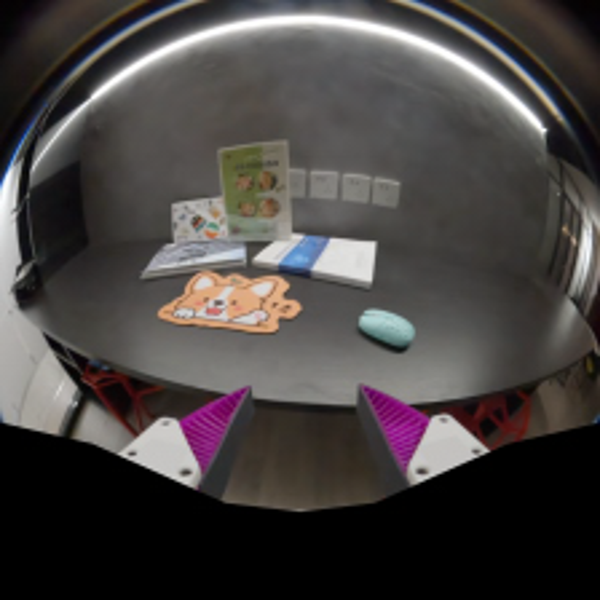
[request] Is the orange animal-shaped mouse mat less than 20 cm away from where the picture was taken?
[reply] no
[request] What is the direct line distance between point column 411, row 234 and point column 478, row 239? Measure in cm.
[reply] Close to 32.0 cm.
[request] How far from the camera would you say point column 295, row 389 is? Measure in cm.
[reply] Depth: 30.5 cm.
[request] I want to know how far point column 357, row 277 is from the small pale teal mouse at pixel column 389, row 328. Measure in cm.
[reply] Roughly 18.6 cm.
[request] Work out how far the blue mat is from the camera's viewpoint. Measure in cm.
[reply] I can't find the blue mat in this picture.
